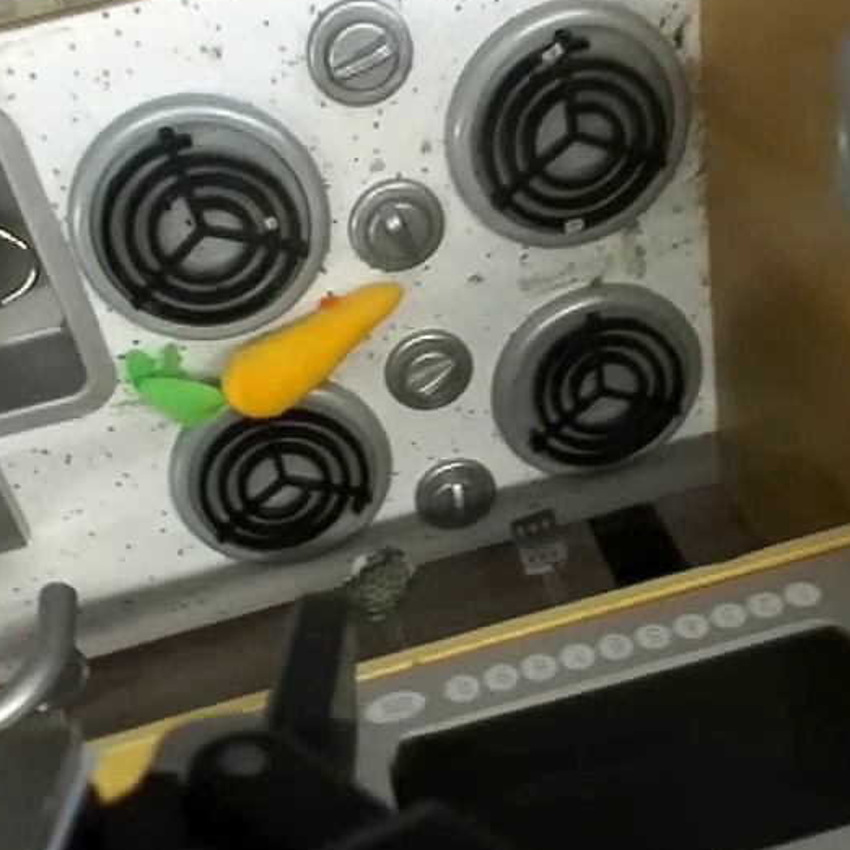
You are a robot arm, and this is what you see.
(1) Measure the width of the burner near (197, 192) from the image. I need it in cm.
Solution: Approx. 12.8 centimetres.
